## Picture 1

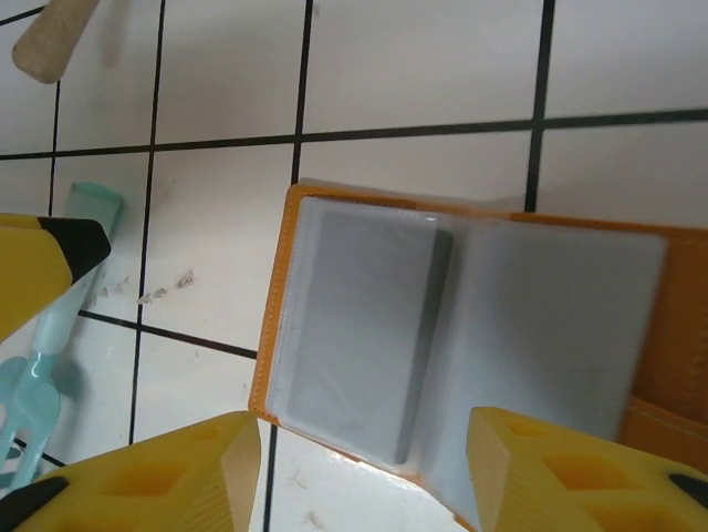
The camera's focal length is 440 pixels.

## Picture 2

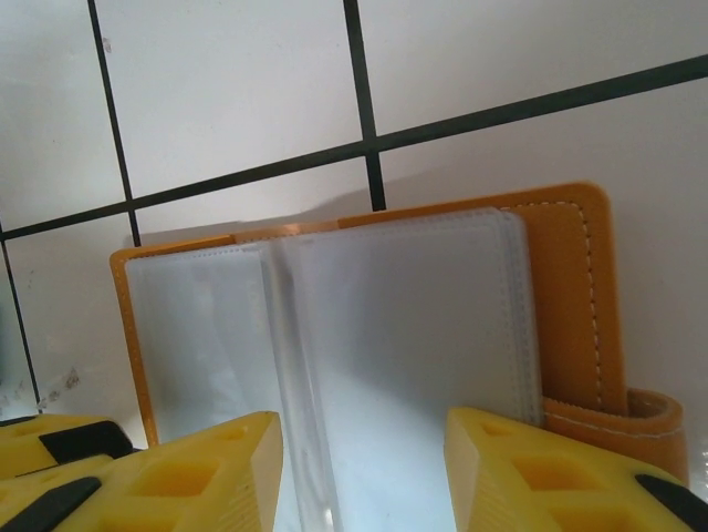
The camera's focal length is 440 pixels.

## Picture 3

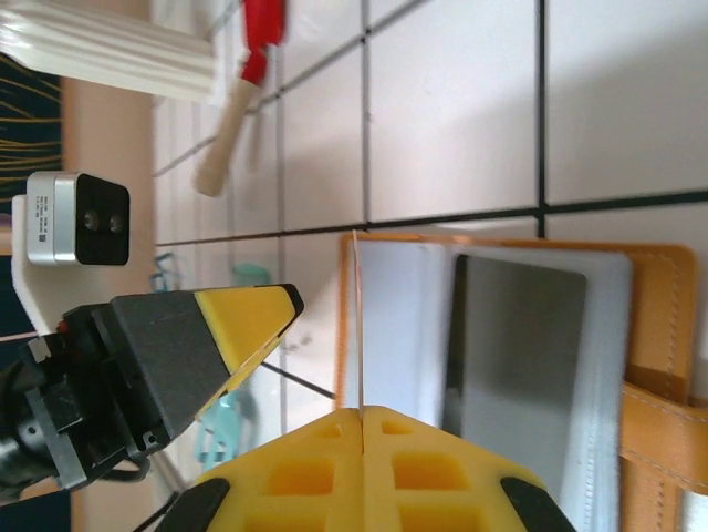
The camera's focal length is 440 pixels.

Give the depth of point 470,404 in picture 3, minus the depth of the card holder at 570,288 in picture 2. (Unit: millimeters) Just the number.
77
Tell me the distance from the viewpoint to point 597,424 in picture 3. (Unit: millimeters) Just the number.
124
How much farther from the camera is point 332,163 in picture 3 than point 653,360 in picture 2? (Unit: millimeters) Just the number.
168
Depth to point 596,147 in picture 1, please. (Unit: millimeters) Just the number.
139
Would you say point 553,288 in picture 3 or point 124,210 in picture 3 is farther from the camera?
point 124,210 in picture 3
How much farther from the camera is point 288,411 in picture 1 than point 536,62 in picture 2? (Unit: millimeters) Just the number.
91
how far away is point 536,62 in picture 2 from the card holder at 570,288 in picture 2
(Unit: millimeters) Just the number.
48
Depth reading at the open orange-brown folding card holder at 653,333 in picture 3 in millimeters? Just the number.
117
